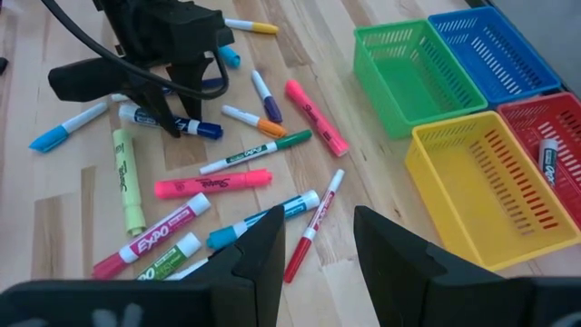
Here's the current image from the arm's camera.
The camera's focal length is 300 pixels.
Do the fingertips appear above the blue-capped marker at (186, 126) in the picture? no
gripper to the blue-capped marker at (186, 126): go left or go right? left
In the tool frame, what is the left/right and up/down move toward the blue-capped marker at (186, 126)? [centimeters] left 13.3 centimeters / down 2.4 centimeters
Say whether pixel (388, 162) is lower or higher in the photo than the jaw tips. higher
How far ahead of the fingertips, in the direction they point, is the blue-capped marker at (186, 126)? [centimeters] around 24.3 centimeters
